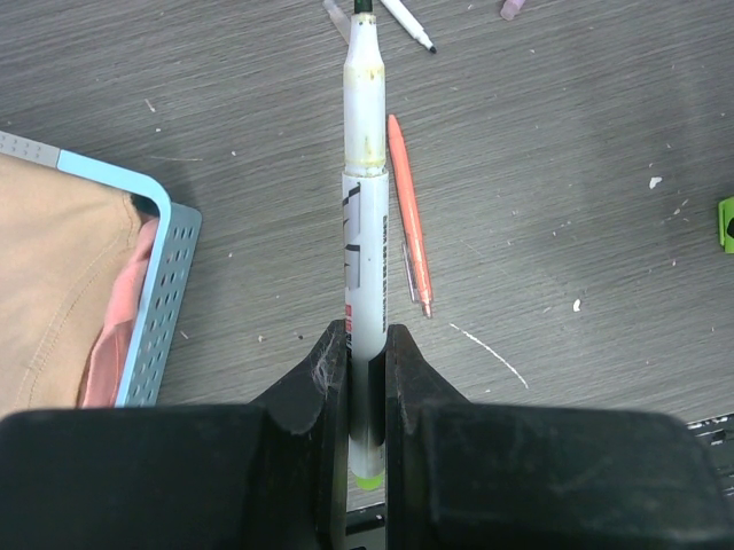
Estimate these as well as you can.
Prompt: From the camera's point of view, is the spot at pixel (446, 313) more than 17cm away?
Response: yes

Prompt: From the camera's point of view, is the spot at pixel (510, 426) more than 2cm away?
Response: yes

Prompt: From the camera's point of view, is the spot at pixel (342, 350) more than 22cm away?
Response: no

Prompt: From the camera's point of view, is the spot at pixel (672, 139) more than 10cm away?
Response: yes

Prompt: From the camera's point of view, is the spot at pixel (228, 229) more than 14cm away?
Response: yes

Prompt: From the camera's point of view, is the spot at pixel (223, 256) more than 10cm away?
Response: yes

